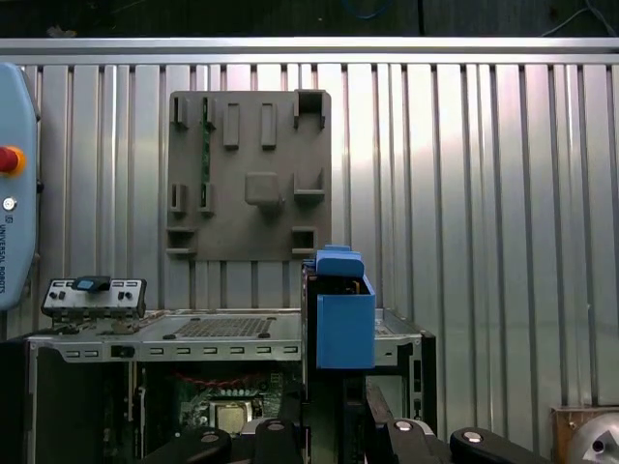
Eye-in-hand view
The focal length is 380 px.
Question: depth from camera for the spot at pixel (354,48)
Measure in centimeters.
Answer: 50.1 cm.

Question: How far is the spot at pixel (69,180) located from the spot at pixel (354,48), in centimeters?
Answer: 40.7 cm.

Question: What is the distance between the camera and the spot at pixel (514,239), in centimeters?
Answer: 49.5 cm.

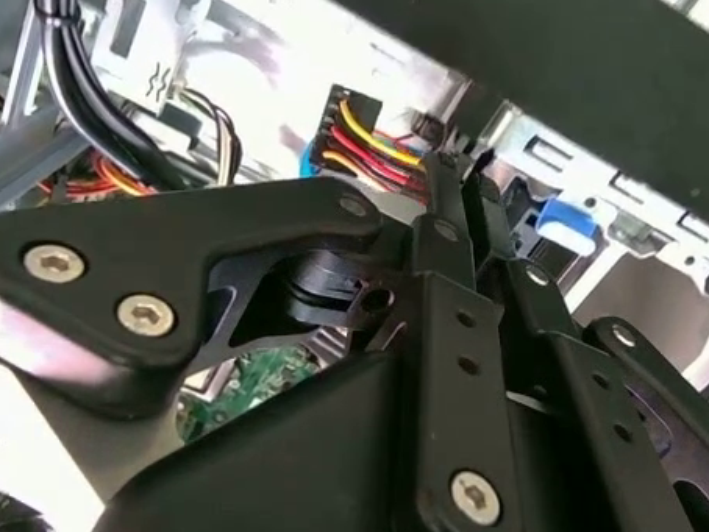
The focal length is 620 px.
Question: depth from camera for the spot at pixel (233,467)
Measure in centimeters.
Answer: 6.5 cm.

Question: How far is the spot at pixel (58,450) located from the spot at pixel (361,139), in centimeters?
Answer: 11.6 cm.

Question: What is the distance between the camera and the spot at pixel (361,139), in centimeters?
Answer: 16.6 cm.

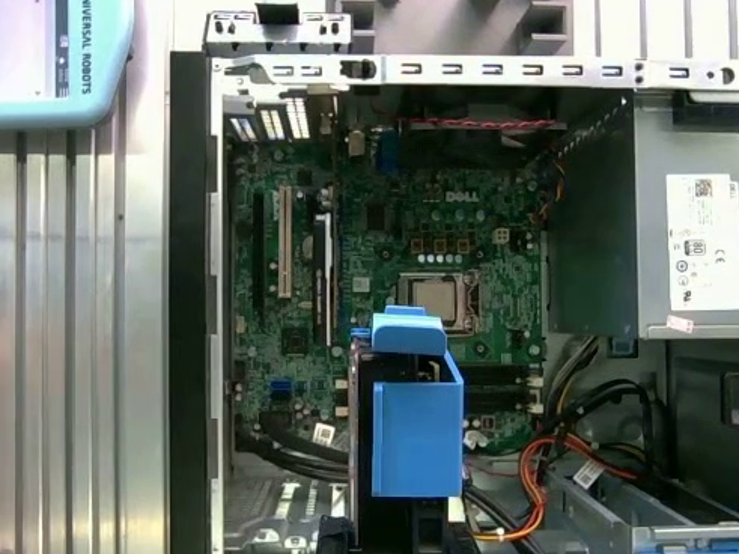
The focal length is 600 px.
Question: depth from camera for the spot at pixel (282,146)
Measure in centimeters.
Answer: 47.3 cm.

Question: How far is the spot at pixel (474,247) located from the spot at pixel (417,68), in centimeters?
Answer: 18.4 cm.

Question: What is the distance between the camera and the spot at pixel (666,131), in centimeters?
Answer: 34.4 cm.

